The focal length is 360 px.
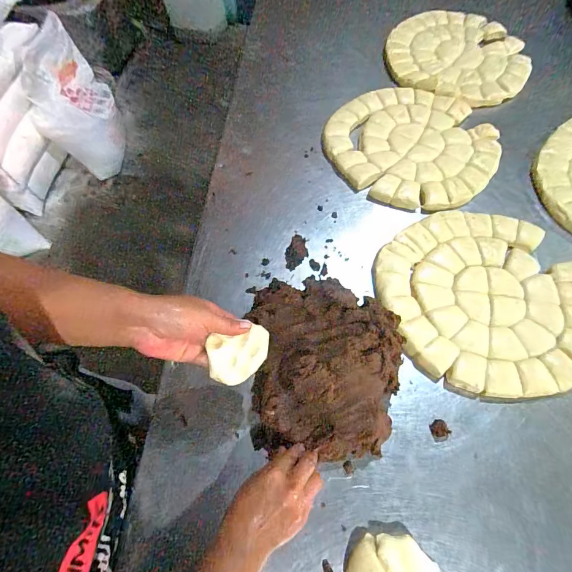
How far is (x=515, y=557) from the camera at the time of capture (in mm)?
424

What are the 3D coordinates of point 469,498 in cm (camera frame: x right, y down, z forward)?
(23.9, 27.7, 46.0)

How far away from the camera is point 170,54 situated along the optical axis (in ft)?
6.888

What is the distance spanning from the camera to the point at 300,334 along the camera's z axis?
51.3 centimetres

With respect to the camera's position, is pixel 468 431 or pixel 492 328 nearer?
pixel 468 431

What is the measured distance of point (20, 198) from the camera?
5.486ft

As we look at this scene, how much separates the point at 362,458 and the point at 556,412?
0.935ft

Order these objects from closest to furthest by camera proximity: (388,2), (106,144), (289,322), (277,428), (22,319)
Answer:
(22,319) → (277,428) → (289,322) → (388,2) → (106,144)

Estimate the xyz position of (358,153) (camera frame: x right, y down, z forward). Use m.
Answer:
(0.149, -0.268, 0.726)

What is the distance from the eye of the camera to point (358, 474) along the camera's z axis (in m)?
0.484

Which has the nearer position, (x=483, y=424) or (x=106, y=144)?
(x=483, y=424)

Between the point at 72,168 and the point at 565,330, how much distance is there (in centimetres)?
214.3

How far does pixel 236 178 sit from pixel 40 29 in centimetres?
183.4

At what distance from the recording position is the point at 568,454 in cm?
47.8

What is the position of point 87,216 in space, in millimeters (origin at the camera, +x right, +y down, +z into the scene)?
(-983, -349, 1834)

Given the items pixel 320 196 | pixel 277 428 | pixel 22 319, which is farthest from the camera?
pixel 320 196

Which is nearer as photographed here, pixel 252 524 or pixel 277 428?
pixel 252 524

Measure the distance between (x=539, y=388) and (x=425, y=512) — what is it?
0.801 feet

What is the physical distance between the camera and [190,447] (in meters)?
0.515

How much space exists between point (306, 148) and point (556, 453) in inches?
26.68

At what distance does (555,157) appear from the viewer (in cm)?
69.1

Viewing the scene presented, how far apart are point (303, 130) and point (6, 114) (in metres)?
1.701

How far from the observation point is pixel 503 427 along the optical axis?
19.67 inches
